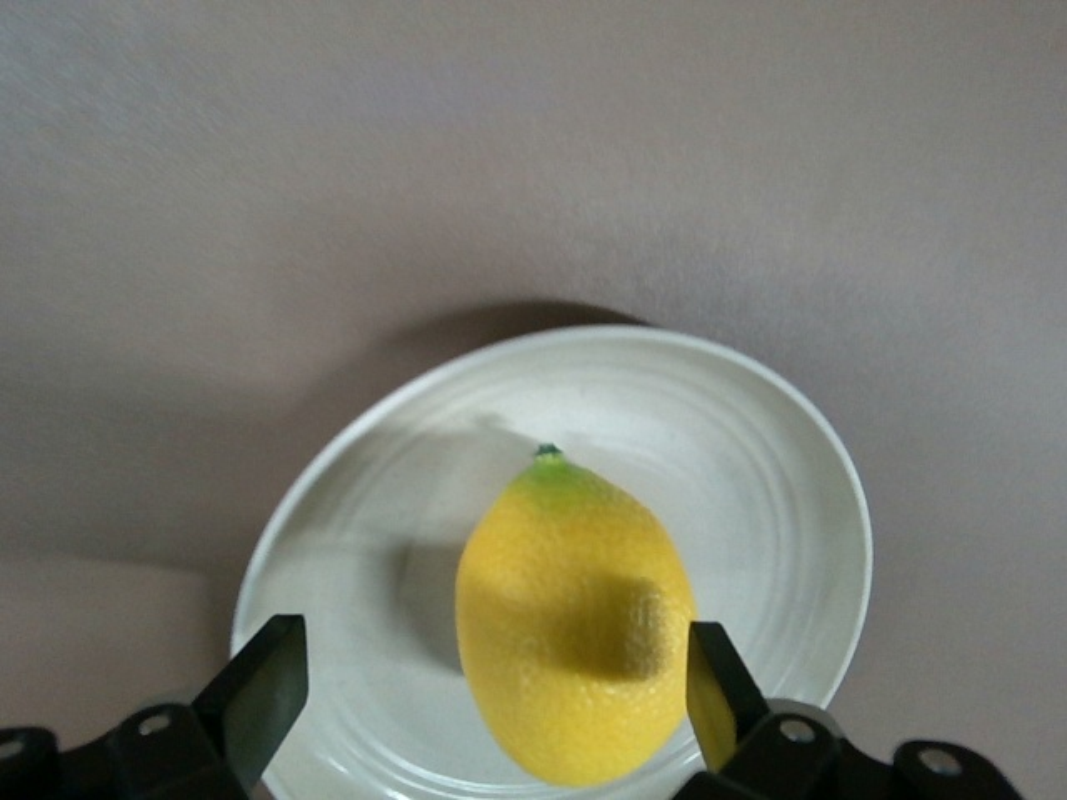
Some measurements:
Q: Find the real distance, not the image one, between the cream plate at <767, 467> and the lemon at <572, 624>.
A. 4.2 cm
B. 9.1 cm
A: B. 9.1 cm
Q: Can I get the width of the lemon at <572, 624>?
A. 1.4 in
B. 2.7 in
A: B. 2.7 in
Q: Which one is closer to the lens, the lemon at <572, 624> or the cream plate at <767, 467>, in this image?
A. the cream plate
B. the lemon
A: B. the lemon
